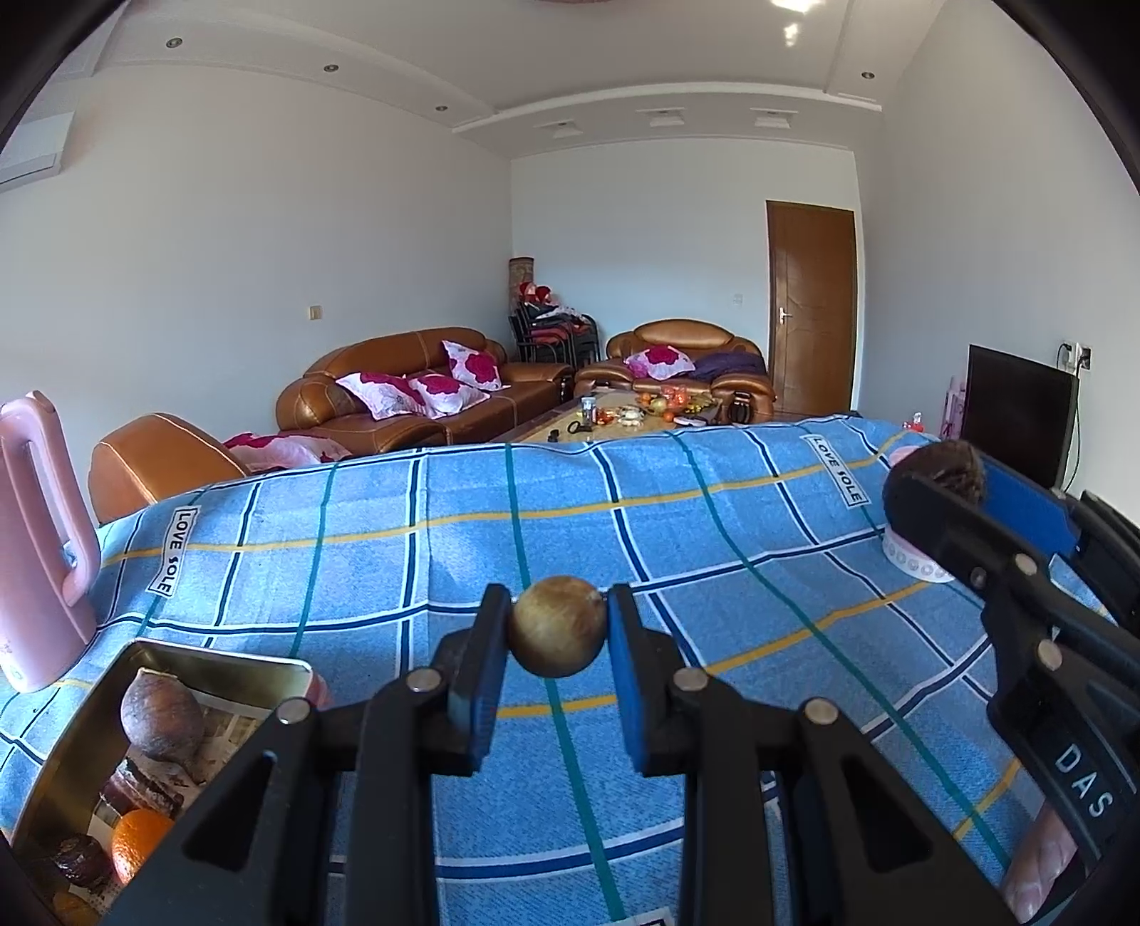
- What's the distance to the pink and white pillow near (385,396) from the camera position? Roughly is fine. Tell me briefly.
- Depth: 207 cm.
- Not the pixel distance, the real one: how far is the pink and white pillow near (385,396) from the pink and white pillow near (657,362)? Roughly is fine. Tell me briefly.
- Estimated: 207 cm.
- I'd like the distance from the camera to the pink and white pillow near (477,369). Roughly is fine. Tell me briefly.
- 297 cm, roughly.
